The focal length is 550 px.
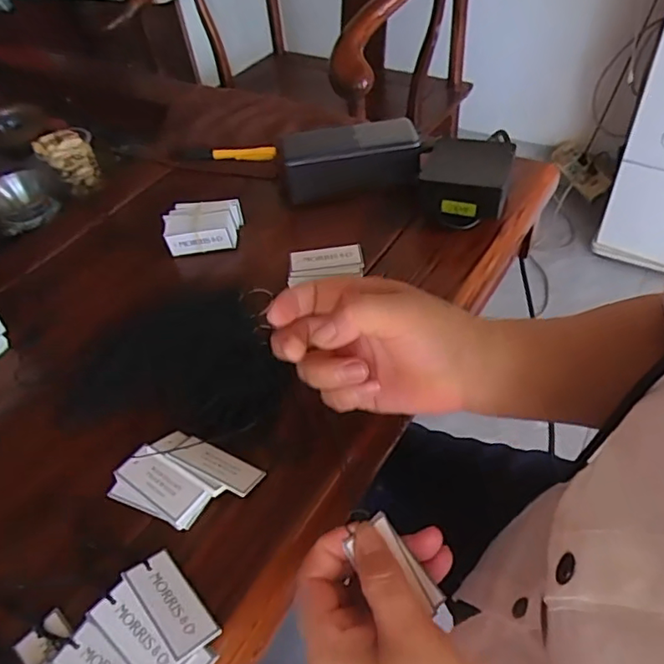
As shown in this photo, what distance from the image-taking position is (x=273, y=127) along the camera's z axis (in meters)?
0.638

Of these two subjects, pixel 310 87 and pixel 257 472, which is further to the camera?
pixel 310 87

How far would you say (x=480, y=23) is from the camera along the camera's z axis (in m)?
1.355

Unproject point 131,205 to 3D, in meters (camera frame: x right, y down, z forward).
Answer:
(-0.205, -0.130, 0.566)

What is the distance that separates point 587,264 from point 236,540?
148.3 centimetres

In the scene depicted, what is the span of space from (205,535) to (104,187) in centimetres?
46.5

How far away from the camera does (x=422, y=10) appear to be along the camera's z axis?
1.251m

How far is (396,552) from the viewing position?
0.272 meters

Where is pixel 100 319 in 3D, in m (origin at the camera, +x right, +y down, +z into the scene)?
(-0.190, -0.011, 0.454)

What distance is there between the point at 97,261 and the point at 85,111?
44.8 cm

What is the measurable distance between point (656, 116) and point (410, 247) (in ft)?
3.508

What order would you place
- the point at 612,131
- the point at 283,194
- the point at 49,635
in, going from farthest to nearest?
1. the point at 612,131
2. the point at 283,194
3. the point at 49,635

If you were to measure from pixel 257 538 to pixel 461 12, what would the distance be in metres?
1.254

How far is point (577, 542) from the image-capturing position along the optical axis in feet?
0.736

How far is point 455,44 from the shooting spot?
1275 millimetres

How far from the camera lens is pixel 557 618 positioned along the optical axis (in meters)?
0.222

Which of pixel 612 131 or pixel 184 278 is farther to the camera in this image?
pixel 612 131

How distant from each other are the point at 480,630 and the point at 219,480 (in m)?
0.193

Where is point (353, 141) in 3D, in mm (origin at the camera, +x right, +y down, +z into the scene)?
(20, -176, 514)

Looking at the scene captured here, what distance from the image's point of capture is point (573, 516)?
9.24 inches

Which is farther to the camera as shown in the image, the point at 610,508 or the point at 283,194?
the point at 283,194

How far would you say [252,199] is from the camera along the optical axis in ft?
1.799

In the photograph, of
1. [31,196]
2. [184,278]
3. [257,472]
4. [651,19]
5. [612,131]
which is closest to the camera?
[257,472]
